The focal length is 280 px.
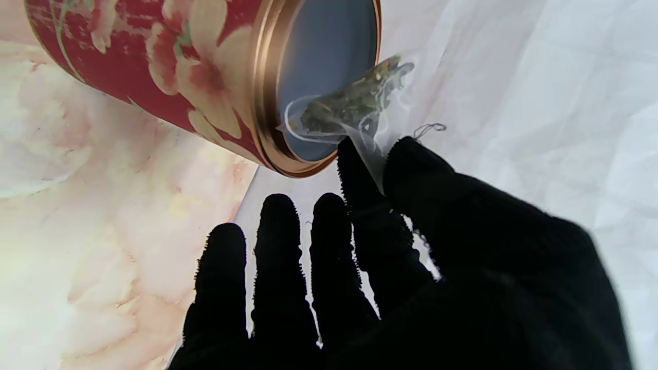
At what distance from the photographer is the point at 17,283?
19.4 centimetres

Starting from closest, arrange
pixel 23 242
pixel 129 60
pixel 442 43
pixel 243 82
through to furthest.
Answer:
1. pixel 243 82
2. pixel 129 60
3. pixel 23 242
4. pixel 442 43

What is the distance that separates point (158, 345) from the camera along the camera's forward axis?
0.334 meters

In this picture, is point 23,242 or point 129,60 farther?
point 23,242

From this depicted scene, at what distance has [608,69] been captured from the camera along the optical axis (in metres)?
0.252

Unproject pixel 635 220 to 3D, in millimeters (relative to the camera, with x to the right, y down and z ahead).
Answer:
(230, 30, 211)

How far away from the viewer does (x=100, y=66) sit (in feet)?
0.446

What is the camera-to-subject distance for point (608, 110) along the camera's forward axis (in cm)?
24.3

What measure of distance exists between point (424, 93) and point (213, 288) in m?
0.292

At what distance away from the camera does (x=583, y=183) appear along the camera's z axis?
233mm

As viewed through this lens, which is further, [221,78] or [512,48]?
[512,48]

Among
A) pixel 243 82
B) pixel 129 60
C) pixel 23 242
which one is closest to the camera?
pixel 243 82

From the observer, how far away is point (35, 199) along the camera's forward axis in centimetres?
18.8

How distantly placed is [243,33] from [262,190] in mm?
287

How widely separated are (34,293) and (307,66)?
0.880 ft

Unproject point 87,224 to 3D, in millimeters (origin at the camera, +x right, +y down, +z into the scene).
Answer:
(-198, 34, 223)

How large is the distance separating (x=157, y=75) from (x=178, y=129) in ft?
0.553

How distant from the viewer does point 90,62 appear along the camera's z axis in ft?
0.460

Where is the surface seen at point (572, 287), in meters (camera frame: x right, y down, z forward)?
(0.041, 0.018, 0.048)

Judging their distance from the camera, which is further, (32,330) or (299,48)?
(32,330)

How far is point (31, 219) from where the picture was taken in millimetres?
190

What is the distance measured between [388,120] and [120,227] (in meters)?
0.261

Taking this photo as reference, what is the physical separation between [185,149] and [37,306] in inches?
6.48
